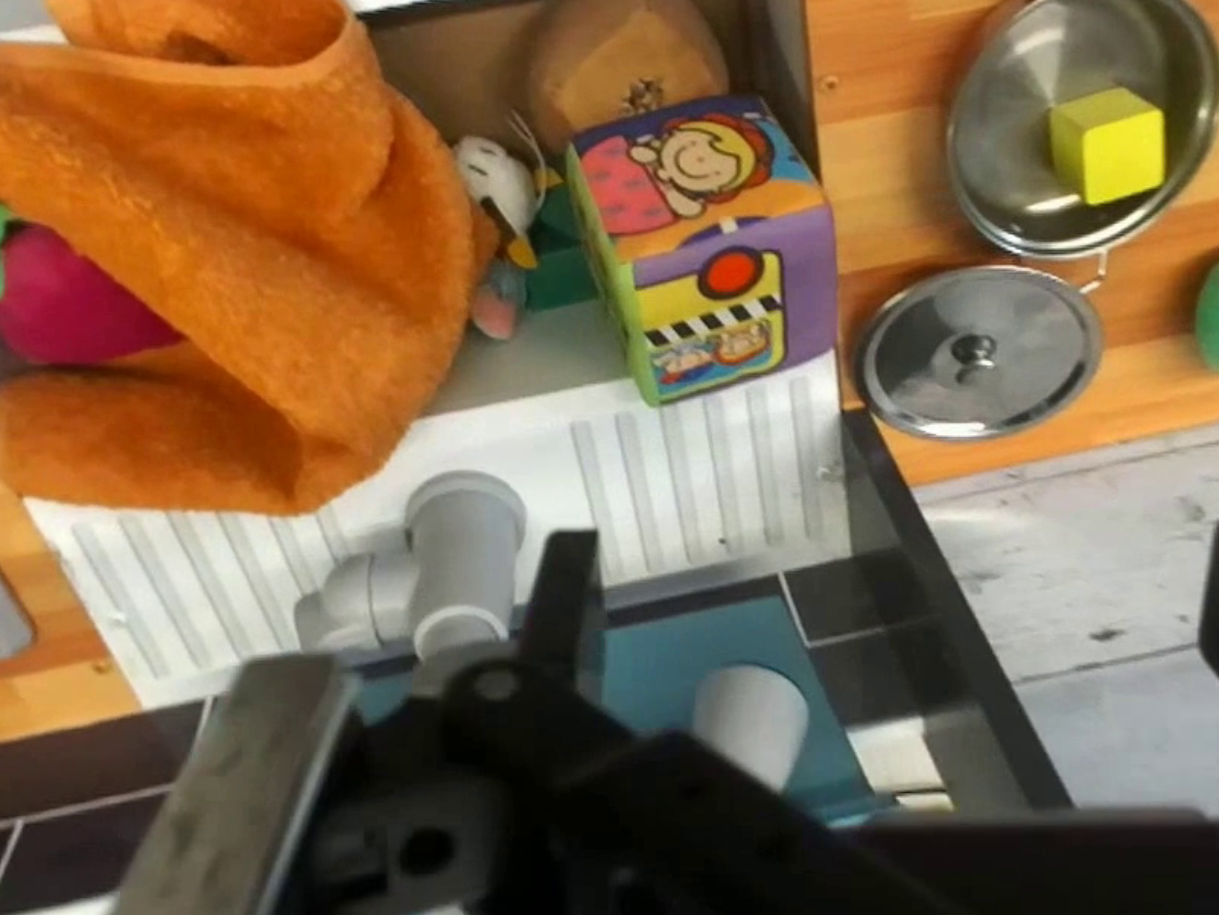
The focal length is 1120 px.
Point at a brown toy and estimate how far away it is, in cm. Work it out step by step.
Pixel: (623, 61)
Edges: (526, 84), (705, 21)
Size in pixels = √((705 - 526)² + (84 - 21)²) = 190 px
Real size ≈ 7.4 cm
Depth = focal length · real size / size in pixels = 1120 · 7.4 / 190 = 43.6 cm
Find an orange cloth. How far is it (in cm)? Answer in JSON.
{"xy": [198, 204], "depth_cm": 37.8}
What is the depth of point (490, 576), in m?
0.467
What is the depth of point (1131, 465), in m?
0.493
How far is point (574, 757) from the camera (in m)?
0.103
